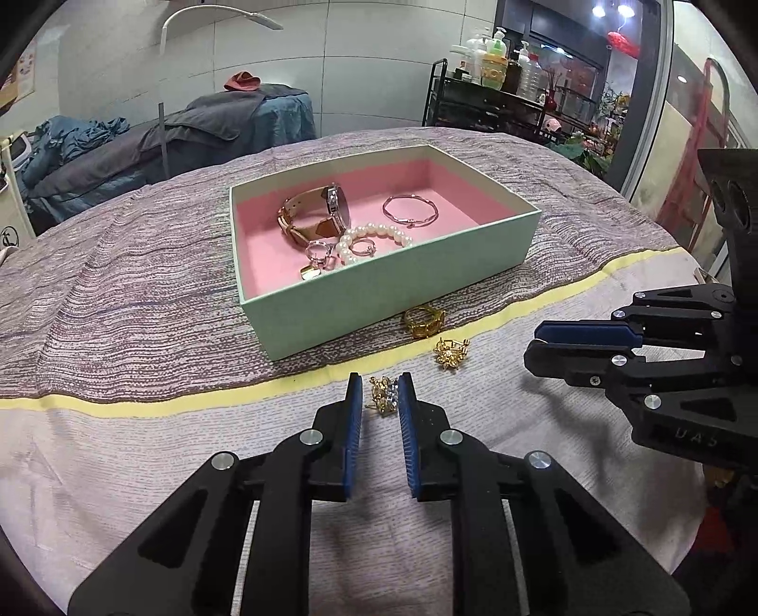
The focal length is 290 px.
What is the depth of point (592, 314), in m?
0.18
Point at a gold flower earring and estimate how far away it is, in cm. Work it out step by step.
Position in the image: (450, 353)
Endpoints: (433, 353), (467, 355)
Size in pixels = √((467 − 433)² + (355 − 353)²) = 34 px
Physical size ≈ 1.9 cm
Depth = focal length × physical size ÷ size in pixels = 290 × 1.9 ÷ 34 = 16.2 cm
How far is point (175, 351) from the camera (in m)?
0.15
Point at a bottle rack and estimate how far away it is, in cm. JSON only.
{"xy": [498, 95], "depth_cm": 66.4}
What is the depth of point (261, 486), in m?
0.06
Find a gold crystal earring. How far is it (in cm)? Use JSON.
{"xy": [383, 394], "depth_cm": 14.0}
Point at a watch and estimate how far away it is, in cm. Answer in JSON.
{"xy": [318, 211], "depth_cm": 25.9}
